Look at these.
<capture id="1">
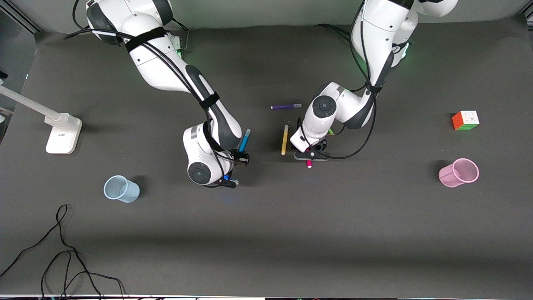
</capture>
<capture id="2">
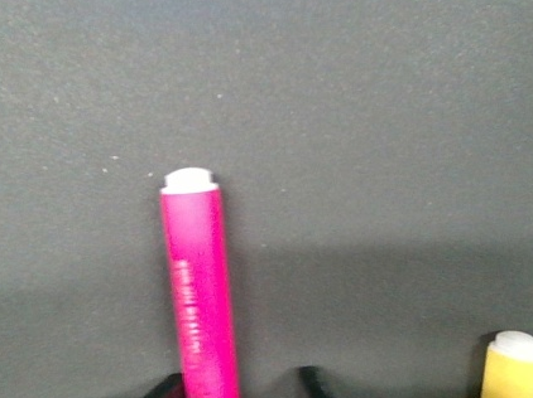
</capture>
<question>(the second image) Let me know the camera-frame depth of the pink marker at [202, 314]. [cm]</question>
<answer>About 13.1cm</answer>
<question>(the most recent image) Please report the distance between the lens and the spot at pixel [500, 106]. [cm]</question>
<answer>About 15.3cm</answer>
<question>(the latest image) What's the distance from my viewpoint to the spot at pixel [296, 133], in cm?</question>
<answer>About 14.9cm</answer>
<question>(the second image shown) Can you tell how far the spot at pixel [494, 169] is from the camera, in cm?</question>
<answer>About 15.4cm</answer>
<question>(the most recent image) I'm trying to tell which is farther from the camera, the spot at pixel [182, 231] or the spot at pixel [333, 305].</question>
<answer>The spot at pixel [333, 305]</answer>
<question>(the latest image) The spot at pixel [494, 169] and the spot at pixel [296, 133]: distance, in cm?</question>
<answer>About 6.4cm</answer>
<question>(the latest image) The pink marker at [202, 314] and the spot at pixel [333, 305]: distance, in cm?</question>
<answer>About 4.4cm</answer>
